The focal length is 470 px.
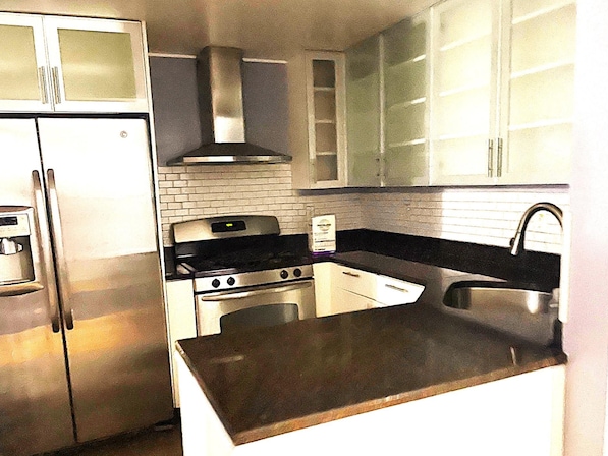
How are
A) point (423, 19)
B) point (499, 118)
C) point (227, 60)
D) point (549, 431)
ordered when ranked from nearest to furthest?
point (549, 431)
point (499, 118)
point (423, 19)
point (227, 60)

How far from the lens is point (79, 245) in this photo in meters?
2.48

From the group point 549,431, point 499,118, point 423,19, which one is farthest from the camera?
point 423,19

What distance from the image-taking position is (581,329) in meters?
1.18

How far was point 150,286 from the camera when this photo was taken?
2663mm

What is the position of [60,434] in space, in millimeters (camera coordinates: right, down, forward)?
(-1332, 1129, 2569)

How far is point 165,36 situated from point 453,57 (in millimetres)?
1722

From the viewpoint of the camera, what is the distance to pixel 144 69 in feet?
8.49

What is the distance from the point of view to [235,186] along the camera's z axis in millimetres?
3530

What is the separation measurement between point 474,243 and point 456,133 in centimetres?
70

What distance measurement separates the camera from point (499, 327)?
146cm

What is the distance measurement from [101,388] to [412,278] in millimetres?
1827

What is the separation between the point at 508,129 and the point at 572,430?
1391 millimetres

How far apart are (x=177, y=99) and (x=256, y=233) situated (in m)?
1.12

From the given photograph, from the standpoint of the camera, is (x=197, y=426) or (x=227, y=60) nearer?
(x=197, y=426)

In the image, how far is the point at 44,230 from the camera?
2.38 metres

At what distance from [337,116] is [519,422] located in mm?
2630

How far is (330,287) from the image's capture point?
3.24 meters

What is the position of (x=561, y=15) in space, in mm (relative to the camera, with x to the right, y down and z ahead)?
(1050, -865, 1888)

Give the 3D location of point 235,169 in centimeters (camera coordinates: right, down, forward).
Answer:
(-51, -44, 352)

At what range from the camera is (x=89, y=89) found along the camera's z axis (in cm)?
249
